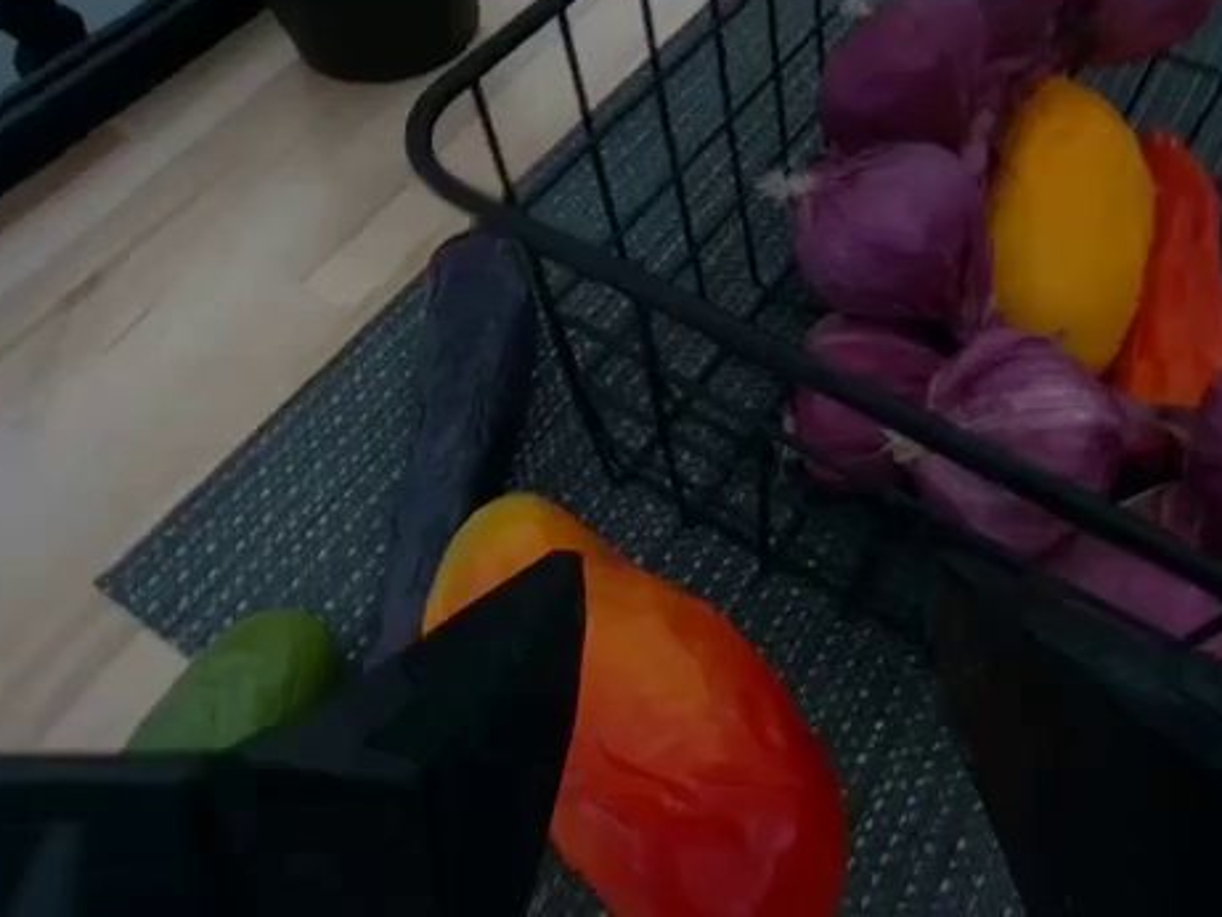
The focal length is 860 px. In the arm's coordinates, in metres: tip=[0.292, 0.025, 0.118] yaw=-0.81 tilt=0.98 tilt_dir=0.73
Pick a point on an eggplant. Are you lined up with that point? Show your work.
Eggplant: at (473, 377)
Where the gripper would land if lowered straight down: (728, 754)
Gap right in the image ≈ -0.066 m
Gap up in the image ≈ 0.107 m
Image right, in the arm's axes = (cos(yaw), sin(yaw)) = (cos(-0.81), sin(-0.81)) = (0.689, -0.724)
Image up, in the arm's axes = (-sin(yaw), cos(yaw)) = (0.724, 0.689)
Move = gap right × image right + gap up × image up = -0.066 × (0.689, -0.724) + 0.107 × (0.724, 0.689) = (0.032, 0.122) m
Goal = tip + move = (0.292, 0.025) + (0.032, 0.122) = (0.324, 0.147) m
Length of the move = √(0.032² + 0.122²) = 0.126 m
Lined up (within 0.02 m)? 0.126 ≥ 0.02, so no
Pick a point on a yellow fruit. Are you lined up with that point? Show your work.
Yellow fruit: at (1072, 184)
Where the gripper would land if lowered straight down: (728, 754)
Gap right in the image ≈ 0.103 m
Gap up in the image ≈ 0.156 m
Image right, in the arm's axes = (cos(yaw), sin(yaw)) = (cos(-0.81), sin(-0.81)) = (0.689, -0.724)
Image up, in the arm's axes = (-sin(yaw), cos(yaw)) = (0.724, 0.689)
Move = gap right × image right + gap up × image up = 0.103 × (0.689, -0.724) + 0.156 × (0.724, 0.689) = (0.184, 0.033) m
Goal = tip + move = (0.292, 0.025) + (0.184, 0.033) = (0.476, 0.058) m
Length of the move = √(0.184² + 0.033²) = 0.187 m
Lined up (within 0.02 m)? 0.187 ≥ 0.02, so no
